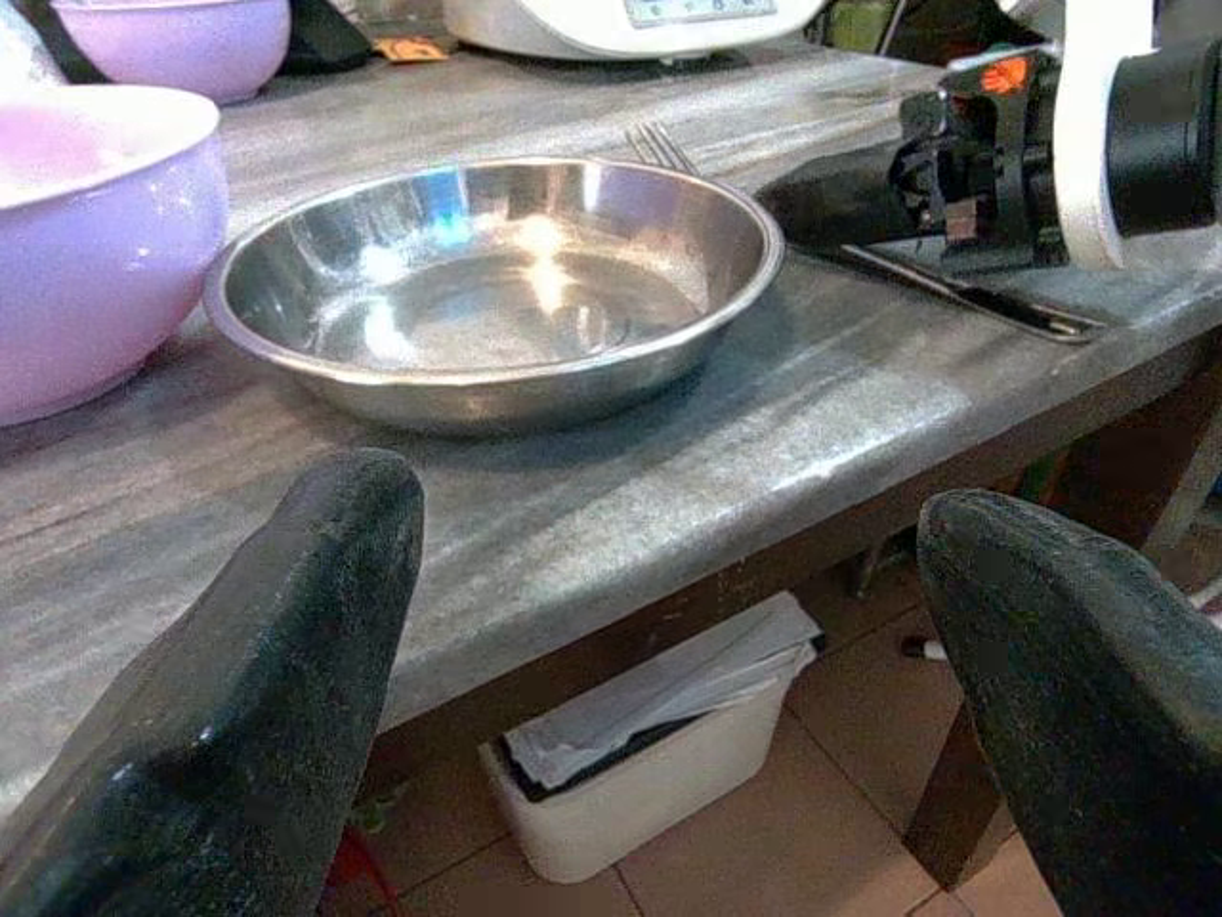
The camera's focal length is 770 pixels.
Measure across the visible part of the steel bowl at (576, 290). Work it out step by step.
True size: about 14.0 cm
Edge pixels: (214, 323), (775, 272)
Apparent size = sqrt((775 - 214)^2 + (323 - 272)^2) = 563 px
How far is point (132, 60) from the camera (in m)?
0.470
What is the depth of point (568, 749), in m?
0.632
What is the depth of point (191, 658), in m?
0.061
